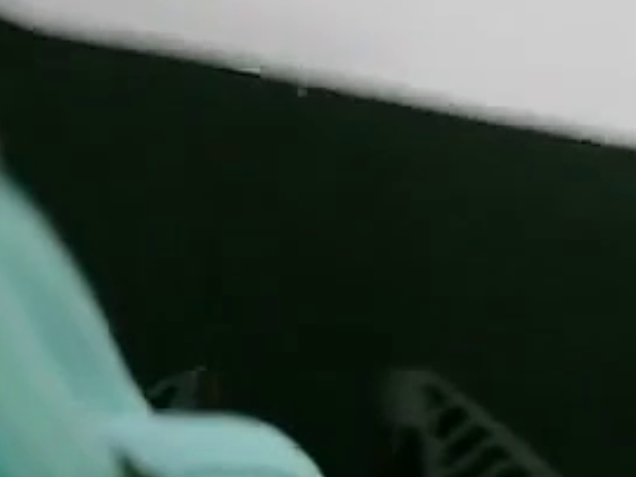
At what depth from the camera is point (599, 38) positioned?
0.930ft

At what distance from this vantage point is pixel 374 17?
294mm

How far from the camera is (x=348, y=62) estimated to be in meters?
0.298

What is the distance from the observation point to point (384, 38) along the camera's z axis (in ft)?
0.968
